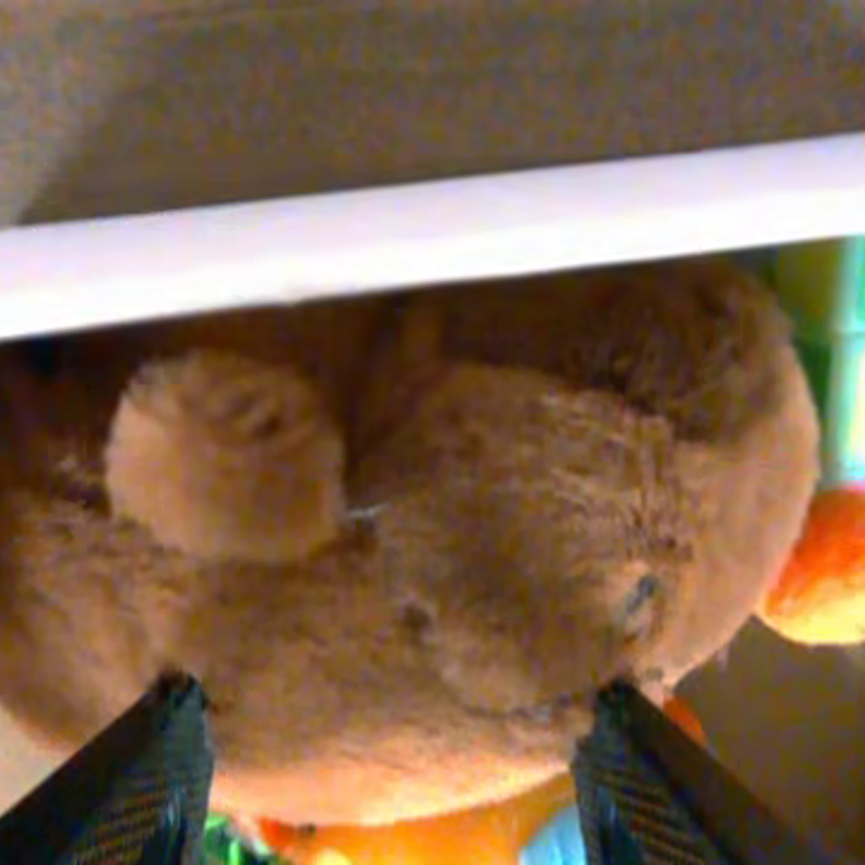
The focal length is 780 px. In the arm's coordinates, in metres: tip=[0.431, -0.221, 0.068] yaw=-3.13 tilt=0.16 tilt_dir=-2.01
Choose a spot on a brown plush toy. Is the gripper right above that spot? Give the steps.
Brown plush toy: at (419, 508)
Spot straight below the gripper: (390, 706)
Error right in the picture ≈ 0.003 m
Error up in the picture ≈ 0.026 m
Picture right, in the arm's axes = (cos(yaw), sin(yaw)) = (cos(-3.13), sin(-3.13)) = (-1.000, -0.012)
Picture up, in the arm's axes = (-sin(yaw), cos(yaw)) = (0.012, -1.000)
Move = error right · picture right + error up · picture up = 0.003 · (-1.000, -0.012) + 0.026 · (0.012, -1.000) = (-0.003, -0.026) m
Target = tip + move = (0.431, -0.221) + (-0.003, -0.026) = (0.428, -0.247) m
Length of the move = √((-0.003)² + (-0.026)²) = 0.026 m
Lined up (within 0.02 m)? 0.026 ≥ 0.02, so no
